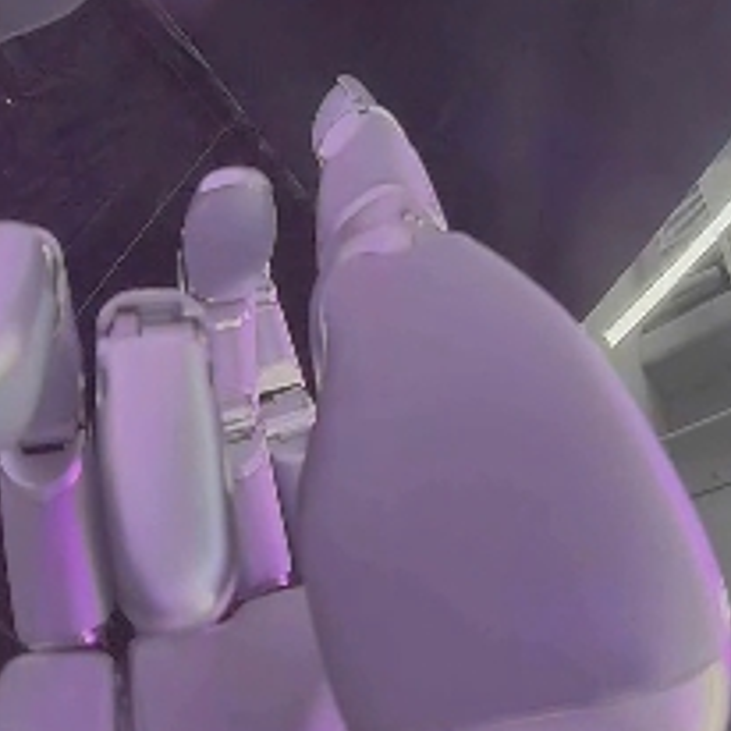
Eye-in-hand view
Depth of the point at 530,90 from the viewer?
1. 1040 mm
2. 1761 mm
1. 1040 mm
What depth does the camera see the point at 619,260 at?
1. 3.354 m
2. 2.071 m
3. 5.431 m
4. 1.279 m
4. 1.279 m
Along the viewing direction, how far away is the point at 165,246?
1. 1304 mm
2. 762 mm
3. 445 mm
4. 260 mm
2. 762 mm
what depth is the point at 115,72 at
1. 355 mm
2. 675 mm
2. 675 mm
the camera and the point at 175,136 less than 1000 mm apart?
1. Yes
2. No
1. Yes
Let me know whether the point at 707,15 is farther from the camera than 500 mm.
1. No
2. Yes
2. Yes
